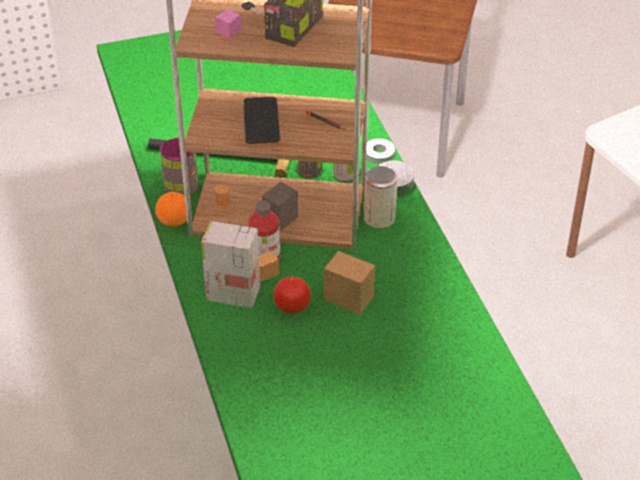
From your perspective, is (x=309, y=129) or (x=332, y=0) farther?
(x=332, y=0)

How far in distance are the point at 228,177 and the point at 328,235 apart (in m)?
0.28

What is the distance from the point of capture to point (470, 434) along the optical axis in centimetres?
235.0

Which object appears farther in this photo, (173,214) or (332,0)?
(332,0)

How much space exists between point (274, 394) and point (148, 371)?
3.858ft

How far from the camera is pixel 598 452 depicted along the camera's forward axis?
333.1 centimetres

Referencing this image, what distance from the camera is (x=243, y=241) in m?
2.48

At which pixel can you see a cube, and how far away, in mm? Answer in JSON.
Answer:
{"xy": [228, 23], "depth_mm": 2421}

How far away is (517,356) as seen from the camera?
140.48 inches

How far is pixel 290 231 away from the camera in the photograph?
2720 mm

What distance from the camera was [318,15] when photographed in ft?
8.12

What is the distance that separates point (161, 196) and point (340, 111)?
41.8 centimetres

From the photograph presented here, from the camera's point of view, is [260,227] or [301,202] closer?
[260,227]

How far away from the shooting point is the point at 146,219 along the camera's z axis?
3970 mm

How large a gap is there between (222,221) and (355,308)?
37.1 cm

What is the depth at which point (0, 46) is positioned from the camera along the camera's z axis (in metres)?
4.26

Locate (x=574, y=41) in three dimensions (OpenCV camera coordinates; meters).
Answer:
(0.903, -0.704, 4.653)

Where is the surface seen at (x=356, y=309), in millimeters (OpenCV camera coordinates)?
(71, 136, 2560)
